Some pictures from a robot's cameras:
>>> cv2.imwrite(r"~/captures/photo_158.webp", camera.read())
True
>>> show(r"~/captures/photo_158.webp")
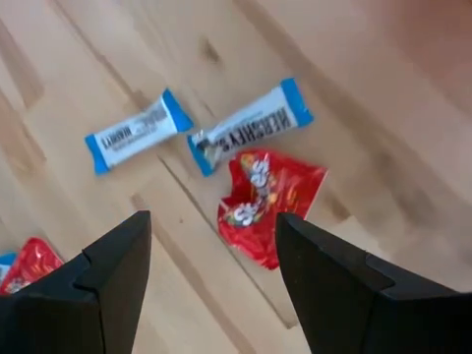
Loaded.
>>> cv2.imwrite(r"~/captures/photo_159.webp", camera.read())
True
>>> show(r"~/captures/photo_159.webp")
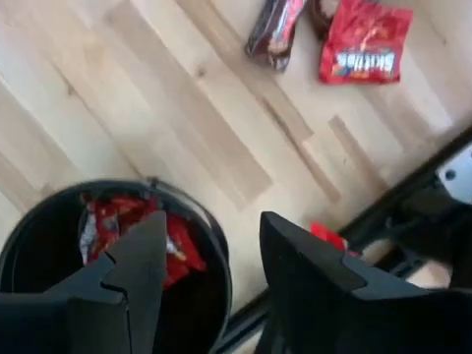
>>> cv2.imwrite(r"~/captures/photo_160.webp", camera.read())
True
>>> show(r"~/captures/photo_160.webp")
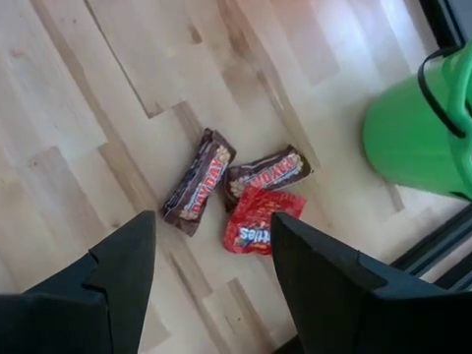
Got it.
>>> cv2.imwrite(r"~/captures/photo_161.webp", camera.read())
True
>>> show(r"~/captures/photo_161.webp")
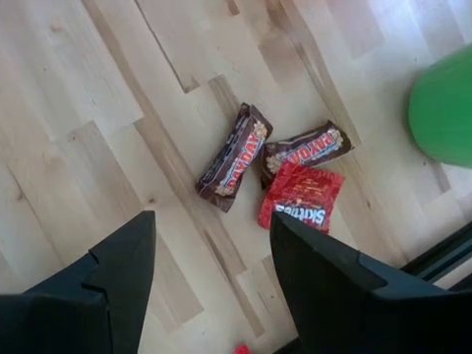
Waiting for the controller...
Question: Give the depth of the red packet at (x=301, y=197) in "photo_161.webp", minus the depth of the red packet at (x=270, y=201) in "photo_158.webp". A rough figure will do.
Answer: 10 cm.

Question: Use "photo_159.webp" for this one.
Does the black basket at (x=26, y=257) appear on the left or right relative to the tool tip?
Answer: Left.

